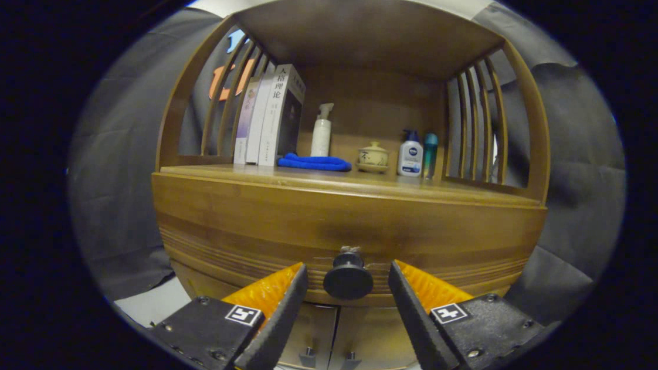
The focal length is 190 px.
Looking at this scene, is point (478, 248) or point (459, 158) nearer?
point (478, 248)

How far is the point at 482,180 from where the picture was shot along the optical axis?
0.916ft

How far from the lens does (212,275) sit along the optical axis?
0.562ft

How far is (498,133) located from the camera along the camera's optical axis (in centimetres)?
22.3

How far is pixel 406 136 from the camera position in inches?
18.27

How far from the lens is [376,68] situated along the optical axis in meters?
0.444

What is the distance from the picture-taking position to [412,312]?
0.072 m

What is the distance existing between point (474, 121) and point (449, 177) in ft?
0.624

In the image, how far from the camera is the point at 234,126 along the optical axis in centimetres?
36.2

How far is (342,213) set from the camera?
0.494 feet

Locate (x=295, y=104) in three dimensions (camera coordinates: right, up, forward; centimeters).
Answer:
(-8.7, 22.9, 42.6)

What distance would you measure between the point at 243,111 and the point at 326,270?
0.390 meters

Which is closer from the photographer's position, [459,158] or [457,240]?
[457,240]

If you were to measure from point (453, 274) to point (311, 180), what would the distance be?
0.181 metres

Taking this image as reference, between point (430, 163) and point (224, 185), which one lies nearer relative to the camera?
point (224, 185)

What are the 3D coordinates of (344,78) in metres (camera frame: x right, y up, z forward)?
(0.036, 0.361, 0.469)

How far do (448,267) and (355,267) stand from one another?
109mm

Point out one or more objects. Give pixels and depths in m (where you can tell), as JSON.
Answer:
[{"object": "white pump bottle", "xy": [321, 132], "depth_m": 0.451}, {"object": "white lotion bottle", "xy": [409, 155], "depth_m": 0.445}, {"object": "small lidded ceramic jar", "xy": [373, 155], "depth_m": 0.416}, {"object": "dark round drawer knob", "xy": [348, 279], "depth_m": 0.114}, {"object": "blue cloth", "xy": [314, 163], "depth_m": 0.359}, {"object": "desk", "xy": [379, 181]}]
